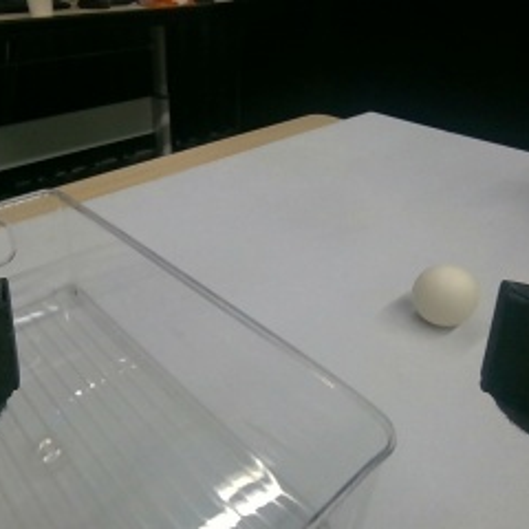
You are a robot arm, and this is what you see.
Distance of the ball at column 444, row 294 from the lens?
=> The range from the camera to the ball at column 444, row 294 is 29.8 centimetres.
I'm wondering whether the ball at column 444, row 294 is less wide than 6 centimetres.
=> Yes
